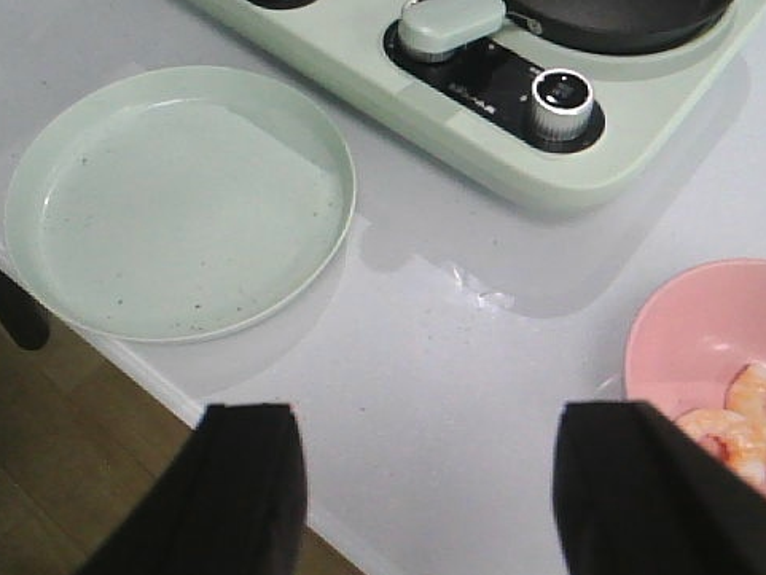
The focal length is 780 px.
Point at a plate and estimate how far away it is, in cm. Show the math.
Position in the image: (183, 199)
Endpoints: (7, 203), (354, 203)
Size in the image = 354 - 7 = 347 px
Physical size ~ 18.6 cm
Depth = focal length * physical size / size in the image = 780 * 18.6 / 347 = 41.8 cm
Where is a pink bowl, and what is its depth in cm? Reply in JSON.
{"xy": [728, 314], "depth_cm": 38.3}
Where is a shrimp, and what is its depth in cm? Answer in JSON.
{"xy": [739, 438], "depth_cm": 36.4}
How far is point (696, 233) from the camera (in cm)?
45.0
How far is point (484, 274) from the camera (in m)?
0.429
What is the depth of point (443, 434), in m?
0.381
